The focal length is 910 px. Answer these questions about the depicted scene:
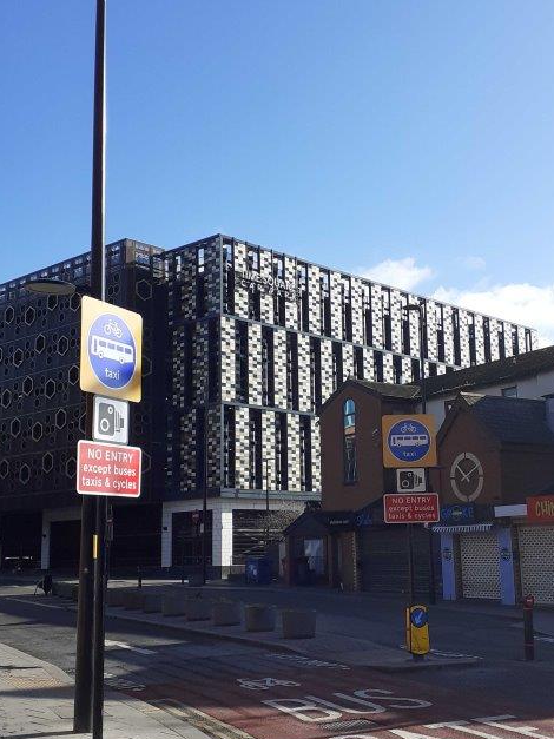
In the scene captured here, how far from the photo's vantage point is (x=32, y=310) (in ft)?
241

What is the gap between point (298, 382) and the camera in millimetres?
67594

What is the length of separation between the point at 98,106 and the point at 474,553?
86.5 ft

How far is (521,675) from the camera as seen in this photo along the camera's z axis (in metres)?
15.4

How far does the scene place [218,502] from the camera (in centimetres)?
6071

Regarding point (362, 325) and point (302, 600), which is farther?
point (362, 325)

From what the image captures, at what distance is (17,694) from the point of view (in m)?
13.9

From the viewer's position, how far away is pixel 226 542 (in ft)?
199

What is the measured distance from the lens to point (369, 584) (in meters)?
40.3

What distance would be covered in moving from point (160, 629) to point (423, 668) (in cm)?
1030

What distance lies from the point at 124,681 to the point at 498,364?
32.0 m

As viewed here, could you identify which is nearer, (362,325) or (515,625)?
(515,625)

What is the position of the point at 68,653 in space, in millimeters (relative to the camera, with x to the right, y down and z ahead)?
(-4551, 6237, 20148)

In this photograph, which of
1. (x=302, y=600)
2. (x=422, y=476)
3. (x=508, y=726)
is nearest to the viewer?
(x=508, y=726)

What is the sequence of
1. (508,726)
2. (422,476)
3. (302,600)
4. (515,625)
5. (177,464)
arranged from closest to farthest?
(508,726) < (422,476) < (515,625) < (302,600) < (177,464)

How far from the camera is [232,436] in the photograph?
2458 inches

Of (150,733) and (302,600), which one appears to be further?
(302,600)

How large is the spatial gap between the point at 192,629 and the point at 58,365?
48.6m

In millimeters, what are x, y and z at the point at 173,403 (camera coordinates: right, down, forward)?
(-7262, 2445, 65051)

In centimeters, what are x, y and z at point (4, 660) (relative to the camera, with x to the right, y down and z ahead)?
(-544, 583, 1845)

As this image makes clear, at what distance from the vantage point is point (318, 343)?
69.9 metres

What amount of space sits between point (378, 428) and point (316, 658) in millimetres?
26979

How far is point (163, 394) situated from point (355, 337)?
1646 centimetres
